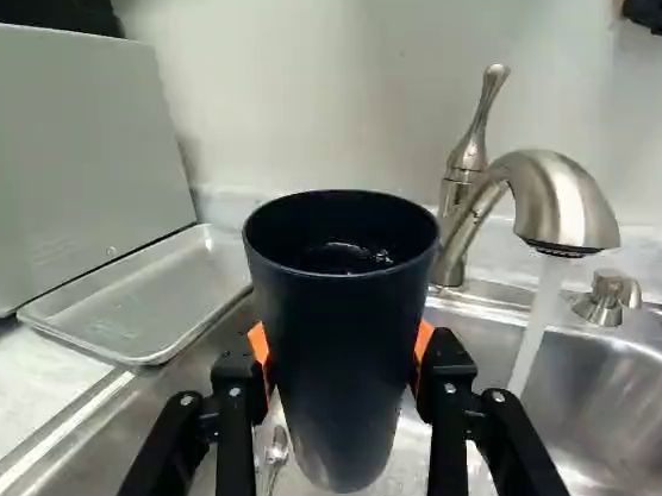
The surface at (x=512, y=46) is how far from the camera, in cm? about 36.9 centimetres
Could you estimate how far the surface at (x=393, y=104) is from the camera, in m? about 0.442 metres
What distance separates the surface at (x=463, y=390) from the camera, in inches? about 4.6 inches
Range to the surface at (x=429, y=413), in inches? about 4.8 inches
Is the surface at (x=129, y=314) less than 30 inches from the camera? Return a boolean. true
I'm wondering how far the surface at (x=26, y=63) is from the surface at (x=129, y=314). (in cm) about 30.4 centimetres
